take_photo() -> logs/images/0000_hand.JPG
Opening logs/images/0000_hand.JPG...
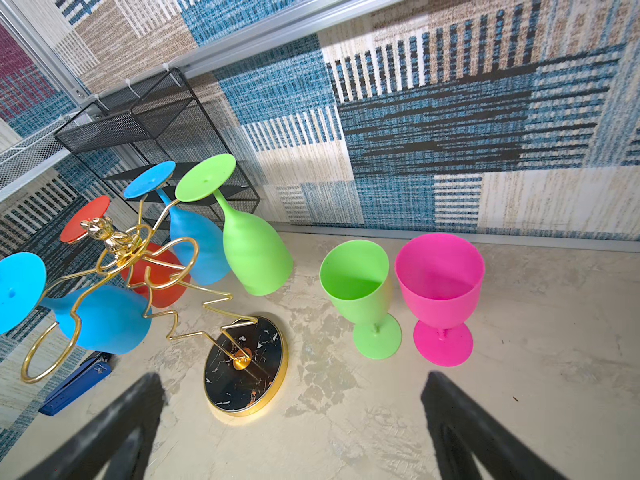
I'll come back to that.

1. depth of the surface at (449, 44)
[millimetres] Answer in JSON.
{"value_mm": 349}
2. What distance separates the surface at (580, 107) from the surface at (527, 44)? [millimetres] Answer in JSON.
{"value_mm": 101}
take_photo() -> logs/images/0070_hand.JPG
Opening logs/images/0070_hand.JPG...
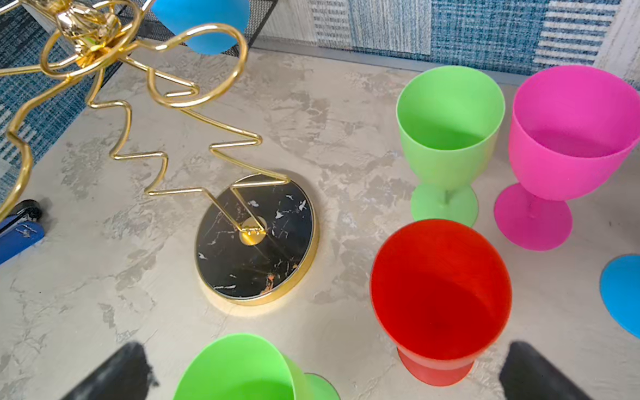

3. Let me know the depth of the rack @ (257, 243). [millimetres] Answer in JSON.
{"value_mm": 447}
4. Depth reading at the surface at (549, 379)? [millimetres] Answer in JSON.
{"value_mm": 83}
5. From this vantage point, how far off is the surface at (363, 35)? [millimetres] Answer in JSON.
{"value_mm": 575}
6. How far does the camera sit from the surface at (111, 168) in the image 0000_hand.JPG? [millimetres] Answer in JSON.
{"value_mm": 706}
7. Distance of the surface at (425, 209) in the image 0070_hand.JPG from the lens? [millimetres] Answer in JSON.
{"value_mm": 431}
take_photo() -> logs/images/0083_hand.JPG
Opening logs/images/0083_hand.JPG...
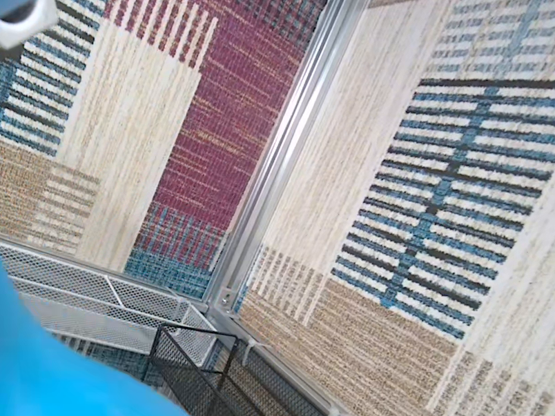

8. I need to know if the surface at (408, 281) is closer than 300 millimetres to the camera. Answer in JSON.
{"value": false}
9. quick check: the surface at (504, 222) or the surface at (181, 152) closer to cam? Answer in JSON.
{"value": "surface at (504, 222)"}
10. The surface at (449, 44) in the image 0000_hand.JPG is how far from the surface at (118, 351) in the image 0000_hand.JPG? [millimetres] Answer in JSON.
{"value_mm": 557}
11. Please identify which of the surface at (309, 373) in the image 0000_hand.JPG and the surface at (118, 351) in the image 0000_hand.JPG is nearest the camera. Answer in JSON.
{"value": "surface at (118, 351) in the image 0000_hand.JPG"}
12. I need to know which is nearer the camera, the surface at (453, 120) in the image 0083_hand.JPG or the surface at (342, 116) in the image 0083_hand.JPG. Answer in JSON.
{"value": "surface at (453, 120) in the image 0083_hand.JPG"}
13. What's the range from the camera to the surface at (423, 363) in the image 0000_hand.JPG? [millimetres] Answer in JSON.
{"value_mm": 399}
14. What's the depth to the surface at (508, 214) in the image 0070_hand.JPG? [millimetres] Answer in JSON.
{"value_mm": 405}
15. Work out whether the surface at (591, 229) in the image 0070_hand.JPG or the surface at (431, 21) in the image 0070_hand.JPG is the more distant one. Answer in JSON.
{"value": "surface at (431, 21) in the image 0070_hand.JPG"}
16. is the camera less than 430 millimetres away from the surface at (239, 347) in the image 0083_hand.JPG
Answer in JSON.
{"value": false}
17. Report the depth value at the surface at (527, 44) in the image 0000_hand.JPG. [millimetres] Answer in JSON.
{"value_mm": 330}
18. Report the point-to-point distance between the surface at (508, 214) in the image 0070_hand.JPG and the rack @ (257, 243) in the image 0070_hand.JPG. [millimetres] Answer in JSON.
{"value_mm": 288}
